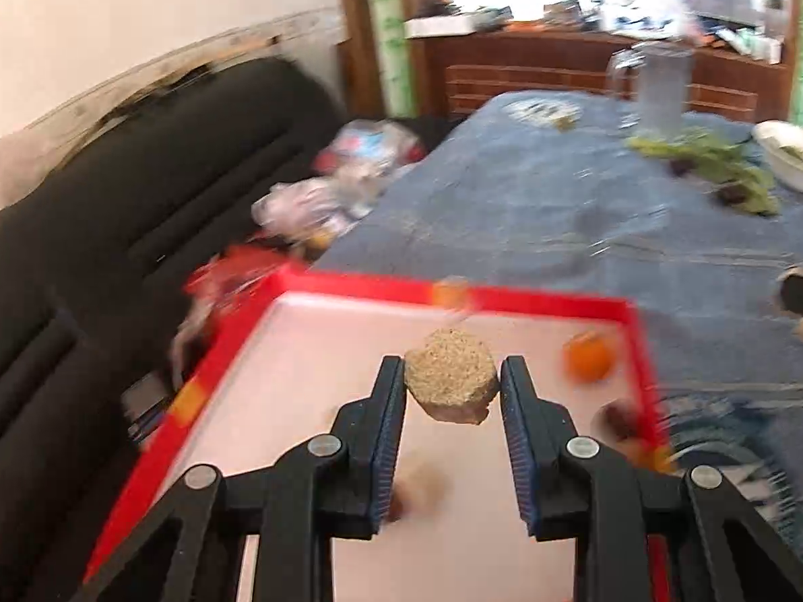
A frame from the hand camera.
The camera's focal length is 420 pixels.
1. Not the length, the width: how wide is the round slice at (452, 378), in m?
Around 0.026 m, I'd say.
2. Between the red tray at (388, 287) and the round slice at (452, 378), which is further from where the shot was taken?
The red tray lies farther out.
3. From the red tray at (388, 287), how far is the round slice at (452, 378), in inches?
I get 7.0 in.
